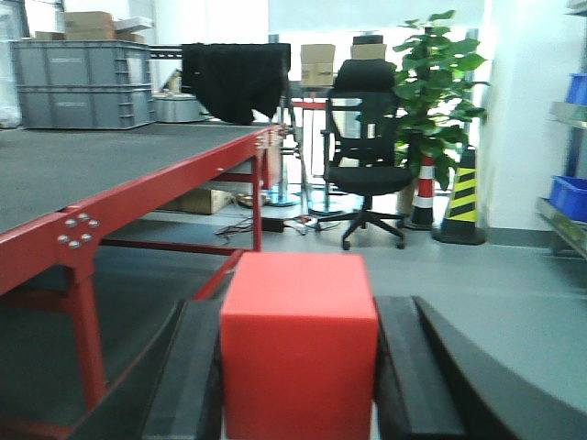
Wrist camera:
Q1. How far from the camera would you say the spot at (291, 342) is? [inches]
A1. 3.6

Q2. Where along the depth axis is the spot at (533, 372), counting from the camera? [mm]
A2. 1676

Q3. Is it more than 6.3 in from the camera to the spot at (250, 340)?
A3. no

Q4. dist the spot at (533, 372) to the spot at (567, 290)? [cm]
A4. 82.5

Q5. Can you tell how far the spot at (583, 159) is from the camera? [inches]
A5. 102.7

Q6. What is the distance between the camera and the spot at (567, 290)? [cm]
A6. 230.4

